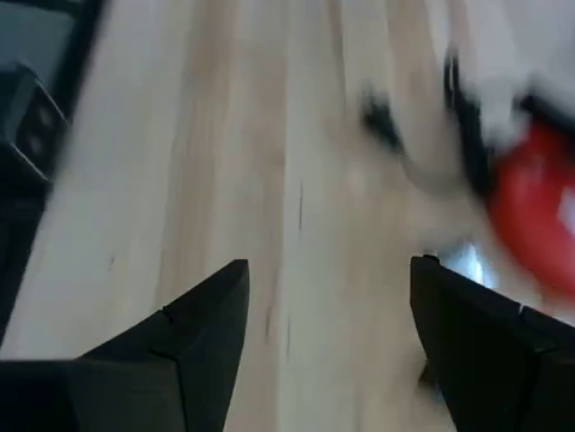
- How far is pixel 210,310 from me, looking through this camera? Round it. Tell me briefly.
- Pixel 210,310 sits about 8 centimetres away.
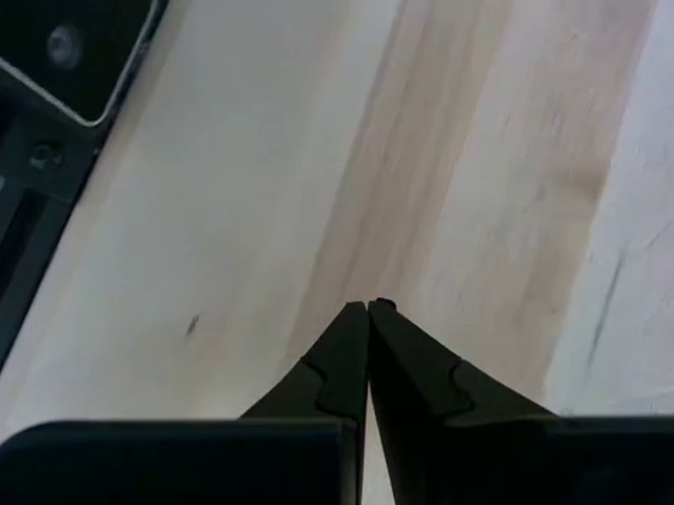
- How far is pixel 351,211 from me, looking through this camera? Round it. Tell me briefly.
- Pixel 351,211 sits about 13 centimetres away.
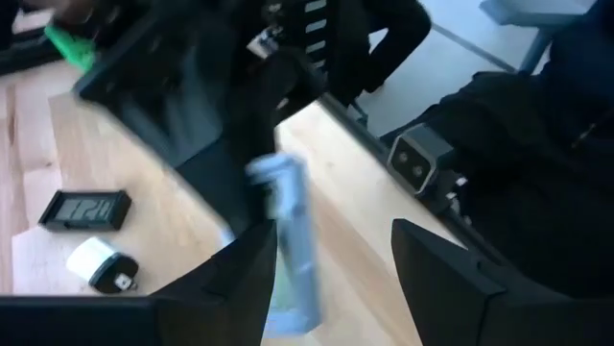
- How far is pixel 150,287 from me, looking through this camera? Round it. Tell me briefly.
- Pixel 150,287 sits about 24 centimetres away.
